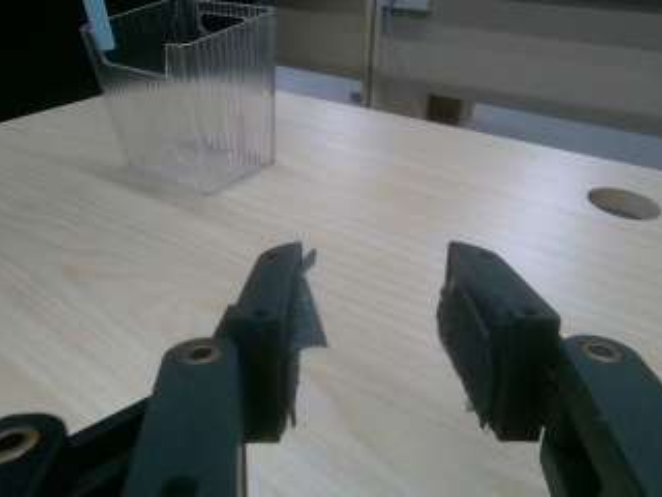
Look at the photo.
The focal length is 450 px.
| dist the surface at (195, 156) to the surface at (379, 168) | 149 millimetres |
| less depth (the surface at (87, 214) vs the surface at (191, 330)) | the surface at (191, 330) |
| the surface at (340, 52) depth from viewpoint | 1670 millimetres |
| distance the surface at (87, 214) to the surface at (315, 201) | 159 millimetres |
